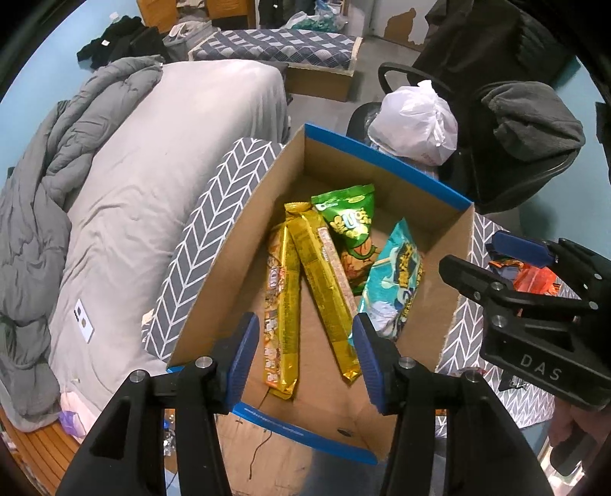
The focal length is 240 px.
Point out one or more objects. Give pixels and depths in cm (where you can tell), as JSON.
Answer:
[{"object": "cardboard box", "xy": [236, 244], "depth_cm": 22.4}, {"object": "green snack bag", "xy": [349, 229], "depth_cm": 25.2}, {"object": "grey duvet", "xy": [57, 183]}]

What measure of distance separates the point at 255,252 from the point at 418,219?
0.722 ft

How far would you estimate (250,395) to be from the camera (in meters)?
0.210

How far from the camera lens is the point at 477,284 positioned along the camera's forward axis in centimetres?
9.3

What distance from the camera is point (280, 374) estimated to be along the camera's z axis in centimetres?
23.0

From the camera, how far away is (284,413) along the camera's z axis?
202 millimetres

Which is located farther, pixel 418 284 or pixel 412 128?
pixel 412 128

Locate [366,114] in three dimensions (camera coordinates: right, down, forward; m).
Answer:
(0.203, -0.461, 0.646)

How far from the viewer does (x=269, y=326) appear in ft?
0.840

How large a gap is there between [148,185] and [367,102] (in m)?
1.404

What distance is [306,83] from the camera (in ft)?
3.894

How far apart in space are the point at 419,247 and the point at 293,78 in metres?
1.405

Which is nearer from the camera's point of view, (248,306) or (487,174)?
(248,306)

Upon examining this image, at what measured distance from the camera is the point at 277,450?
77.4 cm

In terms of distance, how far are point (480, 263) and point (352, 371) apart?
271 mm

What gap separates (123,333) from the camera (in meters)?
0.506

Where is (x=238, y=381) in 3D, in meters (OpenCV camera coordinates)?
(-0.025, 0.049, 0.081)

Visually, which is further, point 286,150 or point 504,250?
point 286,150
